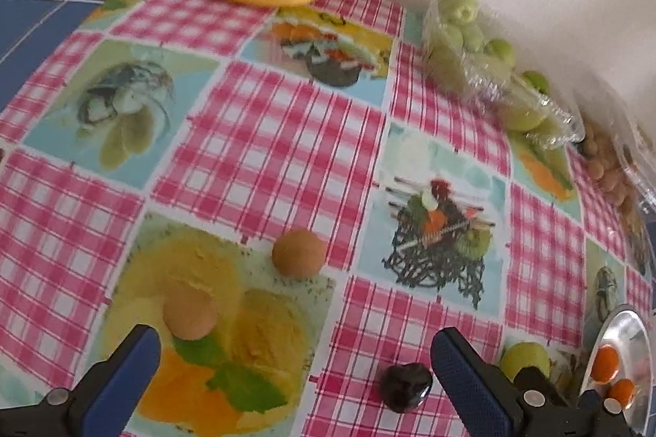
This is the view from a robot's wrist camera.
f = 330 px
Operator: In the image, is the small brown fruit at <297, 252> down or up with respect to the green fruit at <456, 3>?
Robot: Down.
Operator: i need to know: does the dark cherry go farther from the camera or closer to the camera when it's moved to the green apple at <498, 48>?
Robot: Farther.
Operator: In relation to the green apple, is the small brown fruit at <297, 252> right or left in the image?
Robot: Left.
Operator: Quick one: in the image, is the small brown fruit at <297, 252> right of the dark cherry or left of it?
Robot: Left.
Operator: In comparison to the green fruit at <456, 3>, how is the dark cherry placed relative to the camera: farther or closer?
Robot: Closer.
